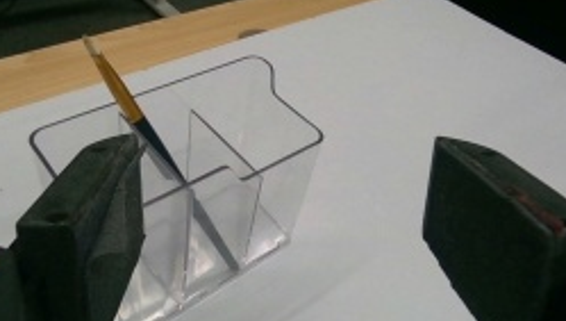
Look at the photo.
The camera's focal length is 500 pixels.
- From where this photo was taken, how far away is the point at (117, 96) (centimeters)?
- That's 22 centimeters.
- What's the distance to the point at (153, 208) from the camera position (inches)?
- The depth is 7 inches.
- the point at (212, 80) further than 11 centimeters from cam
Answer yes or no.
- yes
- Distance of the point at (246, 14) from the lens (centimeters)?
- Estimated at 56 centimeters.
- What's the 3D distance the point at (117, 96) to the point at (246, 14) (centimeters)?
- They're about 37 centimeters apart.
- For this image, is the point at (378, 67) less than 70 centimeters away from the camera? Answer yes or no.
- yes
